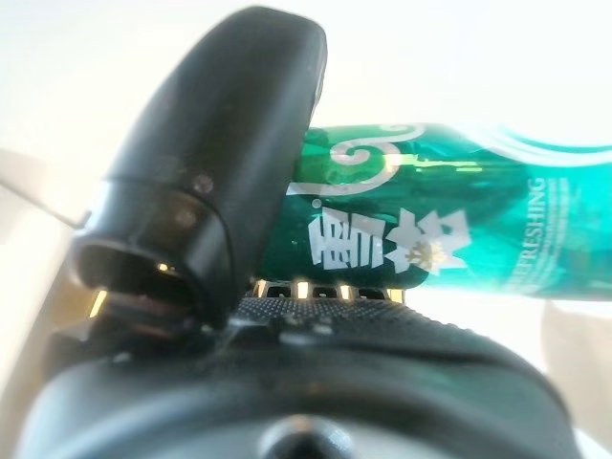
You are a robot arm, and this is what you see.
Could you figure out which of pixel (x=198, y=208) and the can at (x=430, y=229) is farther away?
The can at (x=430, y=229)
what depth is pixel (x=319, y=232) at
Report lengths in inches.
3.4 in
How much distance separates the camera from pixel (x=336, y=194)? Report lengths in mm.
83 mm
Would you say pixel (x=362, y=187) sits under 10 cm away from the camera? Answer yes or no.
Yes
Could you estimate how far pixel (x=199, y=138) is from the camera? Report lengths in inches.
2.3 in
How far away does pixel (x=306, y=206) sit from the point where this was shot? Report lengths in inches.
3.3 in
